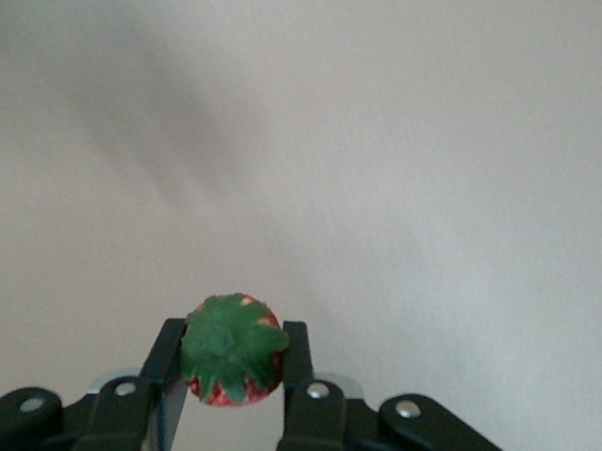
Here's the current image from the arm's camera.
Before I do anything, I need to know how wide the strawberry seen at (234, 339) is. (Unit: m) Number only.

0.028

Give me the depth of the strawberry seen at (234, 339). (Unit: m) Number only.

0.143

